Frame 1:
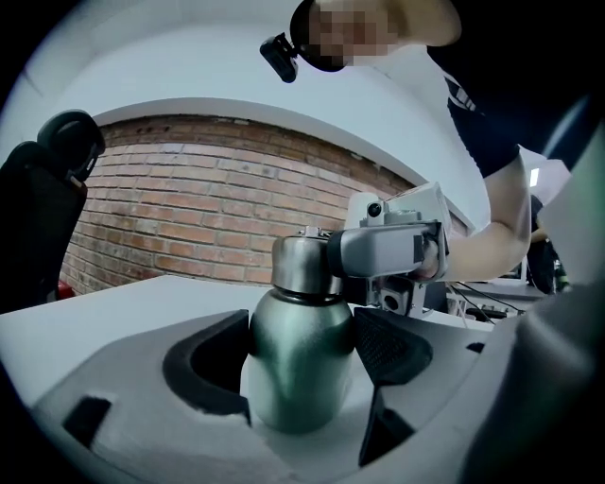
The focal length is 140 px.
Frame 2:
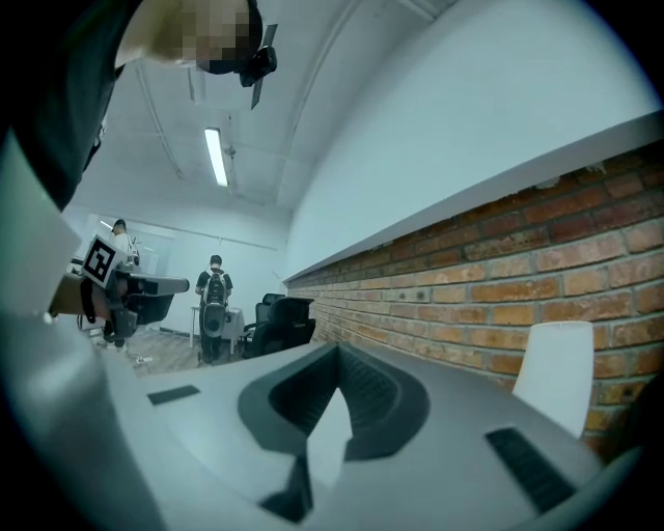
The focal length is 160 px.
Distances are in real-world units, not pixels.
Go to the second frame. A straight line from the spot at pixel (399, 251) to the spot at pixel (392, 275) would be 10.6 cm long.
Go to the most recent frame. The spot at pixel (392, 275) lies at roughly 64.9 cm from the camera.
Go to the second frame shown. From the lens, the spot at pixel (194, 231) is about 249.0 cm away.
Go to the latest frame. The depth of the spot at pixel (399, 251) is 63.2 cm.
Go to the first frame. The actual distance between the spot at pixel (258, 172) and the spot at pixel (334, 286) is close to 56.7 cm.
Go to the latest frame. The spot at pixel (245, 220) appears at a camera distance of 297.3 cm.
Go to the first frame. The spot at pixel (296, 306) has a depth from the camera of 8.9 cm.
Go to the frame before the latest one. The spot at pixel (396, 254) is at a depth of 6.6 cm.
